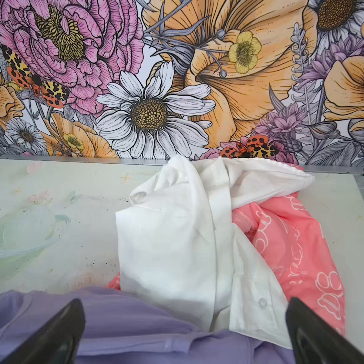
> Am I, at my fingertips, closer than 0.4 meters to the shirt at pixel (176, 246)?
yes
